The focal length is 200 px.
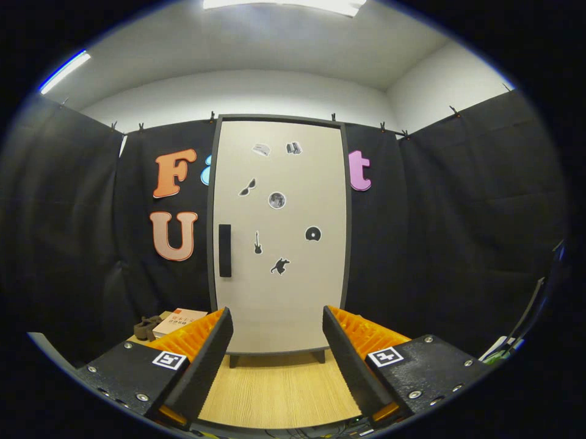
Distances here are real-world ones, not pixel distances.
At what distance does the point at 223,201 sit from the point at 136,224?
0.834 meters

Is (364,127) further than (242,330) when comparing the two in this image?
Yes

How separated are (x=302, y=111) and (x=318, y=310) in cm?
142.6

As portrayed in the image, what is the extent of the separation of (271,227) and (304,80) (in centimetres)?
166.7

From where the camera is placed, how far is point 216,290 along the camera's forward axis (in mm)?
445

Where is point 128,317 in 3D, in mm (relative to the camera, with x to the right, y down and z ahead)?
(-967, 666, 738)

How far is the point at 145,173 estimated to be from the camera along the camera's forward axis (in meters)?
0.904

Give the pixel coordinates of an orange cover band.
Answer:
[177,311]

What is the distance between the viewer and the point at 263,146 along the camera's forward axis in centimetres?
47.8

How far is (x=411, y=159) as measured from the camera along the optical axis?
1.127 m

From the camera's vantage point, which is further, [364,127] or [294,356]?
[364,127]

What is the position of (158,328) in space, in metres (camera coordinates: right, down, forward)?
(-0.491, 0.466, 0.506)

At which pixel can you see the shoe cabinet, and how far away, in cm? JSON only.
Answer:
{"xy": [279, 244], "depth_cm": 47.3}

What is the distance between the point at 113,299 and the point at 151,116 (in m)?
1.436

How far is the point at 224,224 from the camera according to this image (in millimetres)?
452

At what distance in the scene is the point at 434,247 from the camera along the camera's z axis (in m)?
0.929

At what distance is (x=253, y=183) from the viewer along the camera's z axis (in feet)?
1.539

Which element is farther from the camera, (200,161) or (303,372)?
(200,161)

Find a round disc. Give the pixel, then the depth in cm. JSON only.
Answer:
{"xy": [313, 234], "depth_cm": 49.0}

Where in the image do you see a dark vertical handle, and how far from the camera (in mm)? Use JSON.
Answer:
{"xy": [224, 250], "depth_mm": 428}

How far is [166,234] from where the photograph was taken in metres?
0.899
